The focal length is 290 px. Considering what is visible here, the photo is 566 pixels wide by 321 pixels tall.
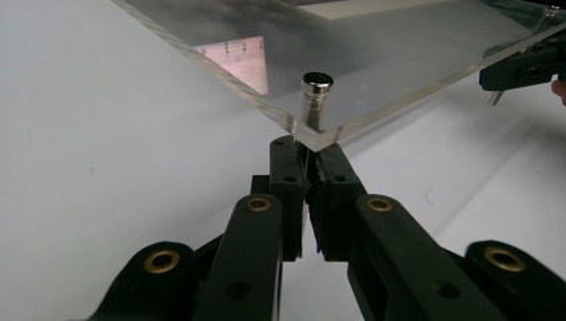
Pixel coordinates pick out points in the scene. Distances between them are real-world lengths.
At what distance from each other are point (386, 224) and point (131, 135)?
152 millimetres

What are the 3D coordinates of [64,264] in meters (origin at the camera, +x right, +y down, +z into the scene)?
(-0.091, 0.043, 0.120)

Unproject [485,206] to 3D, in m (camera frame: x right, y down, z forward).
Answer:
(0.136, 0.031, 0.193)

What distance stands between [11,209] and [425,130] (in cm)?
25.8

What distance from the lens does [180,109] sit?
18.7 centimetres

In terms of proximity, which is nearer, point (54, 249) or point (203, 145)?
point (54, 249)

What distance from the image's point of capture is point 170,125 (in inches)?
6.97

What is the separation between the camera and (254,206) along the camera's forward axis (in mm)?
73

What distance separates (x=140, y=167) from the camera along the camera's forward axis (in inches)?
6.12

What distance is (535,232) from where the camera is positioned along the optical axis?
190 mm

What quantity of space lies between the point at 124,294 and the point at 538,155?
31.2 centimetres

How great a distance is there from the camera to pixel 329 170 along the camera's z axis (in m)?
0.08

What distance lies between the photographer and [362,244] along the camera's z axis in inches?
2.69

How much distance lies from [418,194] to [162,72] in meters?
0.19

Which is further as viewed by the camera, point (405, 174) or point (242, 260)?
point (405, 174)

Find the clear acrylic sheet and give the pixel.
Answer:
(374, 60)

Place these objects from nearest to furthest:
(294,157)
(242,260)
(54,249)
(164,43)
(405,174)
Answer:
(242,260) < (294,157) < (54,249) < (405,174) < (164,43)

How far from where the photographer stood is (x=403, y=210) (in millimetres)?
71
